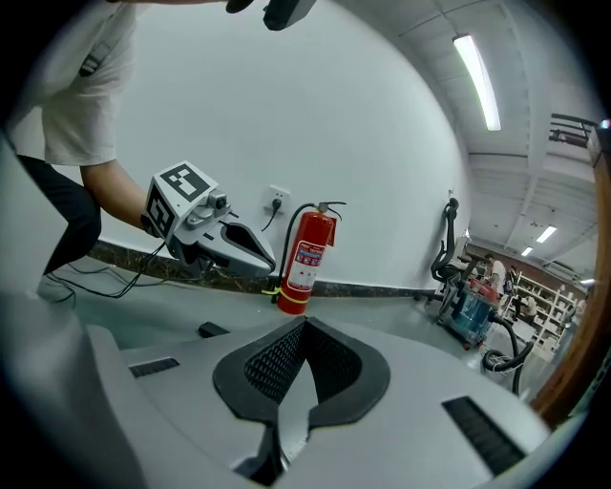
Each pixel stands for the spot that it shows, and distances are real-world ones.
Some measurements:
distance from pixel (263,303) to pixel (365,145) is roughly 906 millimetres
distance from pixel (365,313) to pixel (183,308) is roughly 849 millimetres
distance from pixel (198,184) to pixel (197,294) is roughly 472 millimetres
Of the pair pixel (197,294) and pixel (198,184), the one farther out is pixel (197,294).
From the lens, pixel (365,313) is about 748 millimetres away.
